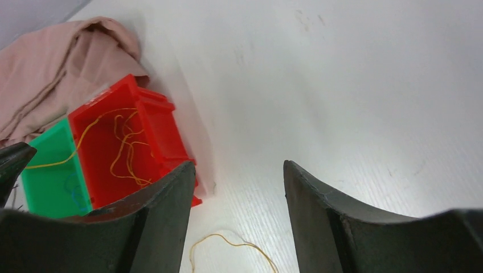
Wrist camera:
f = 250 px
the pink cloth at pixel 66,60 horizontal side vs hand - left
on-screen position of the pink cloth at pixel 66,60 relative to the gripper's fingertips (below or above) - above
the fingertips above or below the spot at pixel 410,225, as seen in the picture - above
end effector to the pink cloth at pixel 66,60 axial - 24.1cm
